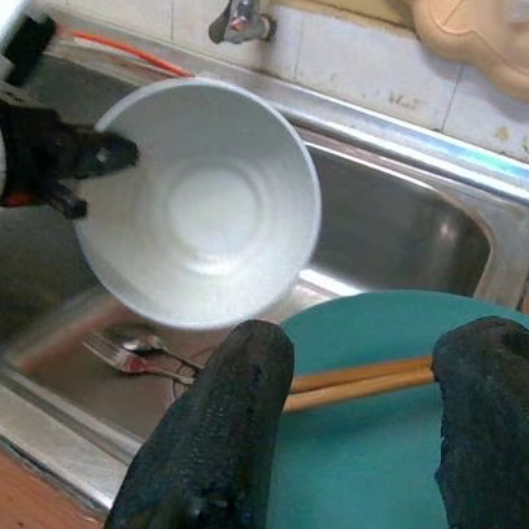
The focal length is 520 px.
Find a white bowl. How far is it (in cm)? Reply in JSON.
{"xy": [199, 235], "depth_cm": 41.5}
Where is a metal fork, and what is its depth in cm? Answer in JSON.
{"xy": [130, 363], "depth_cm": 47.6}
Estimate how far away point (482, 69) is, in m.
0.501
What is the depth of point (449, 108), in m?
0.545
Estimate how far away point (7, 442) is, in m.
0.205
